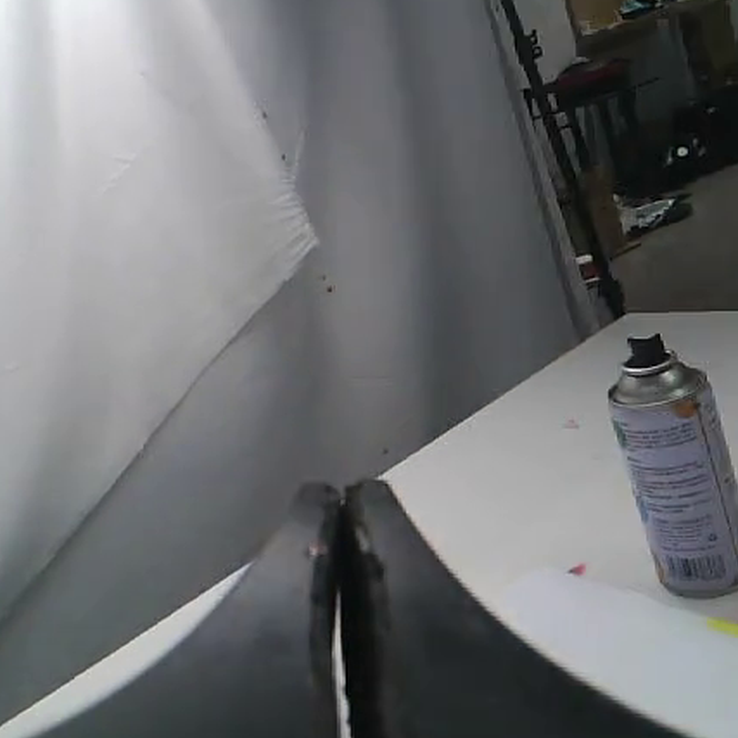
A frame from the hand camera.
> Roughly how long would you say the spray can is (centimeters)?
16.5 cm
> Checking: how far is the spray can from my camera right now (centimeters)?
50.4 cm
